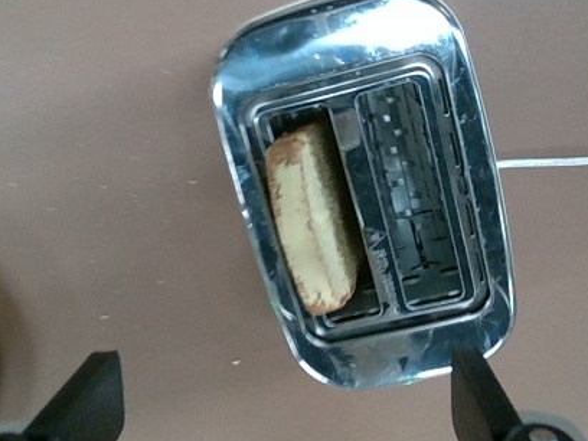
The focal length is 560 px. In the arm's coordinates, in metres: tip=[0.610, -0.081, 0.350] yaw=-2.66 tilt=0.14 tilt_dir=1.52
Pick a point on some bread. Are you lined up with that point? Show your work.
Bread: pixel (310, 198)
Going straight down, the gripper lands at: (321, 201)
Offset right in the picture ≈ -0.006 m
Offset up in the picture ≈ 0.003 m
Picture right, in the arm's axes = (cos(yaw), sin(yaw)) = (cos(-2.66), sin(-2.66)) = (-0.886, -0.463)
Picture up, in the arm's axes = (-sin(yaw), cos(yaw)) = (0.463, -0.886)
Move = offset right × picture right + offset up × picture up = -0.006 × (-0.886, -0.463) + 0.003 × (0.463, -0.886) = (0.007, 0.000) m
Target = tip + move = (0.610, -0.081) + (0.007, 0.000) = (0.617, -0.081) m
Distance to move = √(0.007² + 0.000²) = 0.007 m
Lined up (within 0.02 m)? 0.007 < 0.02, so yes
